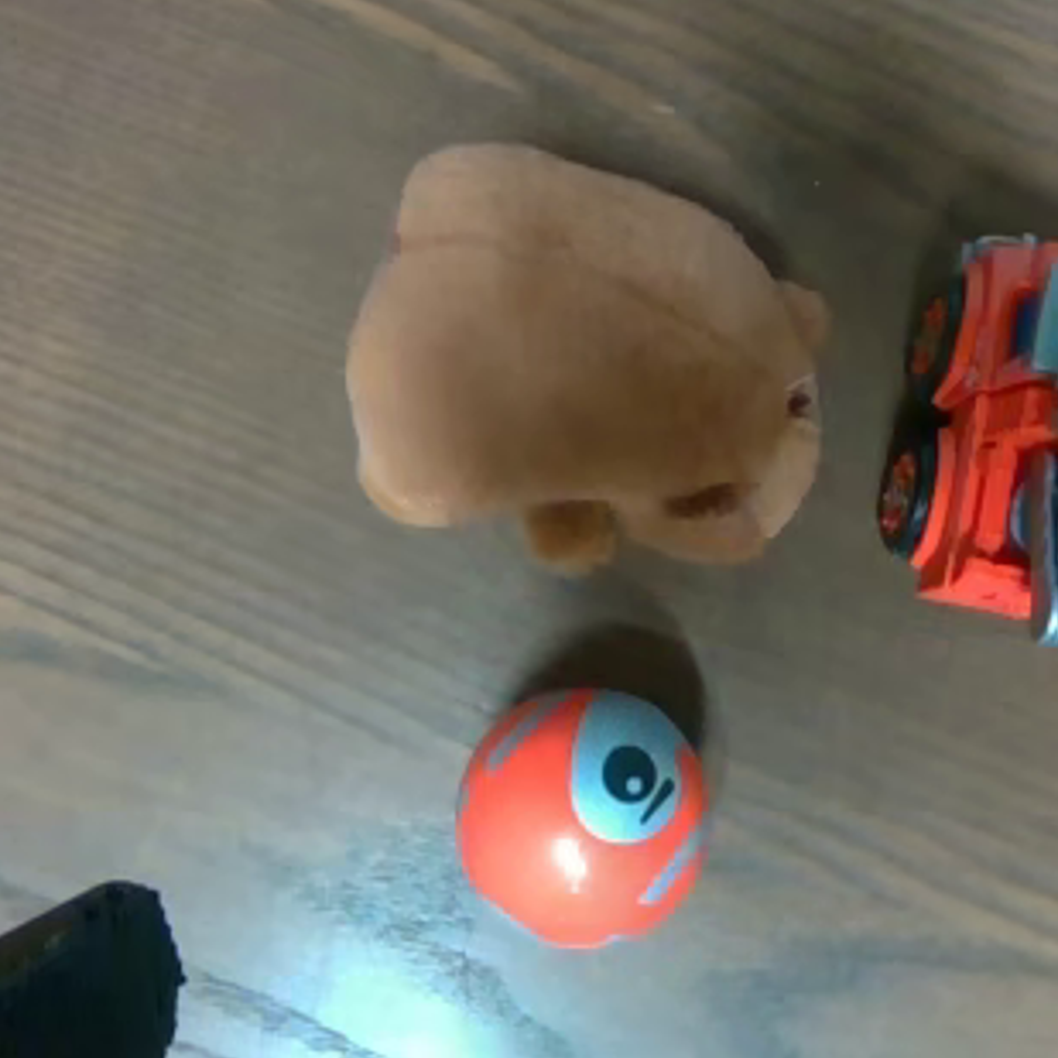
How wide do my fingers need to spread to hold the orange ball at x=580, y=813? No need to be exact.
0.06 m
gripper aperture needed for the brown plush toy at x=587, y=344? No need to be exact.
0.10 m
